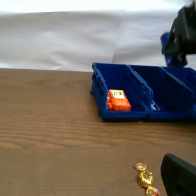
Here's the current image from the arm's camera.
1. How far must the jaws travel forward to reach the level of the blue plastic three-compartment tray at pixel 174,111?
A: 12.3 in
B: 8.2 in
A
2. how far is the blue plastic three-compartment tray at pixel 174,111 off the gripper centerline, left or right?
A: left: 9.0 in
B: right: 9.0 in
B
